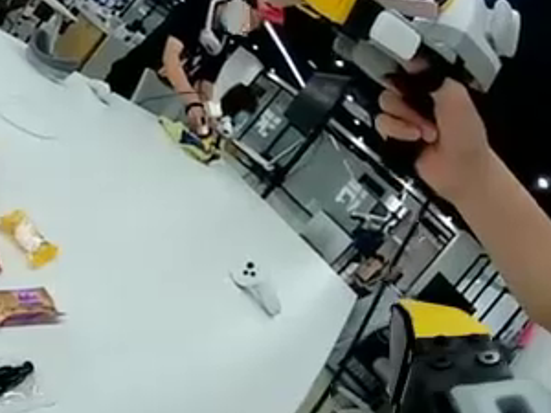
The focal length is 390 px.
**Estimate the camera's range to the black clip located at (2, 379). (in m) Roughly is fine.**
Roughly 0.21 metres from the viewpoint.

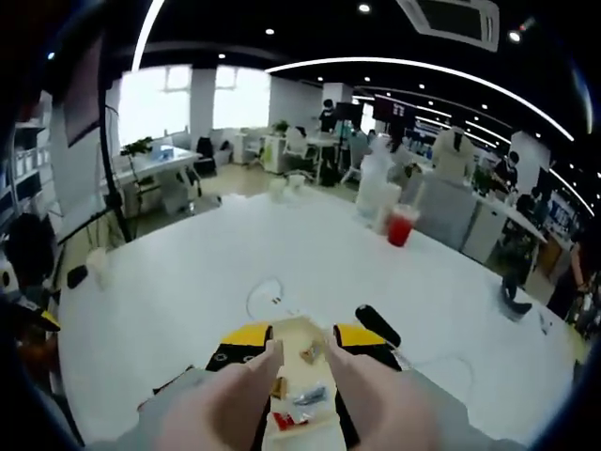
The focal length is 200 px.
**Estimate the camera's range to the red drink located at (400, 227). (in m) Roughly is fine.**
Roughly 0.58 metres from the viewpoint.

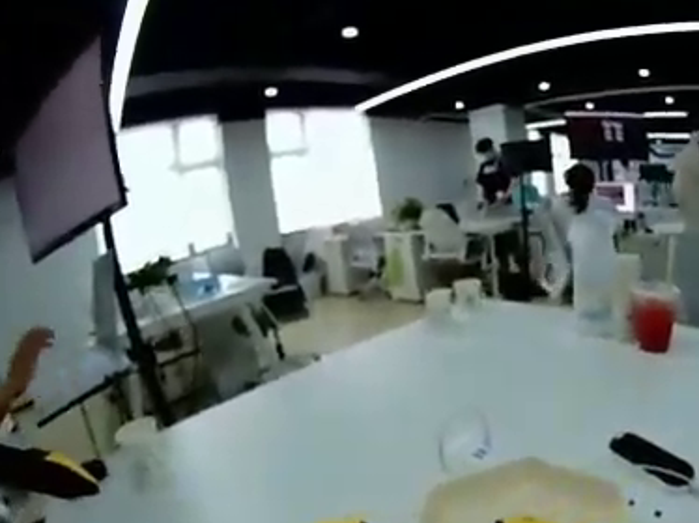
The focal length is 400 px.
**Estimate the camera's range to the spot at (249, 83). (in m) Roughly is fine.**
Roughly 4.10 metres from the viewpoint.

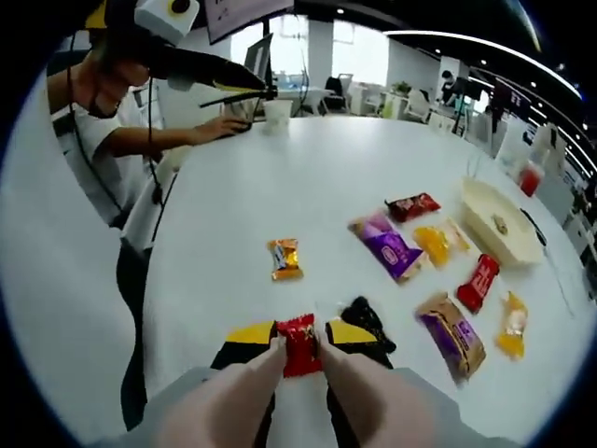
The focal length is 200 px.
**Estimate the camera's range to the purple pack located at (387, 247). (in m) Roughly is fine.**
Roughly 0.17 metres from the viewpoint.

